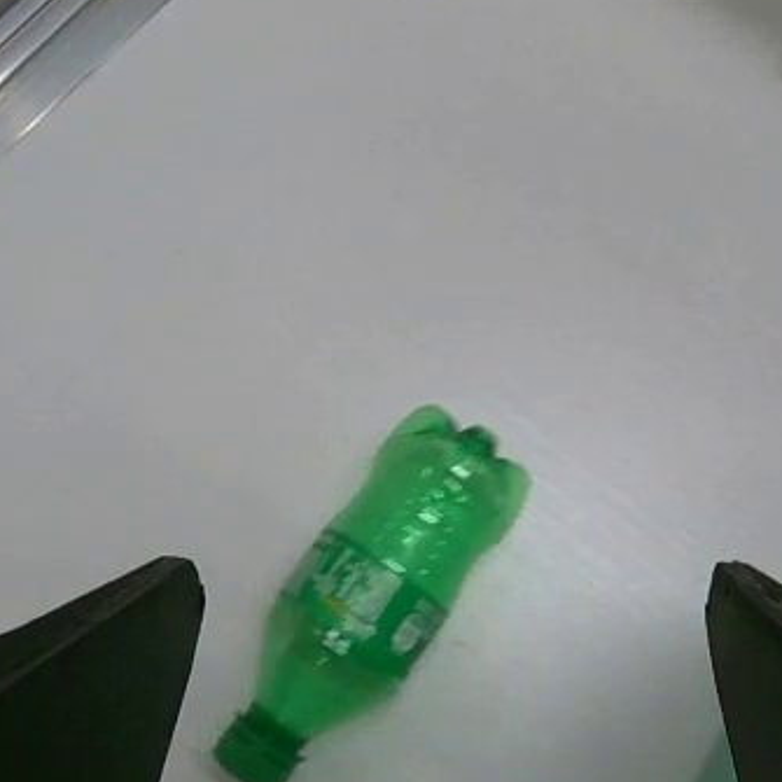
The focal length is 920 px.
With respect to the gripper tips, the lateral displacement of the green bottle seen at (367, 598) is 0.039 m left.
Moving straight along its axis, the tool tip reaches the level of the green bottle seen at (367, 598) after 0.104 m.
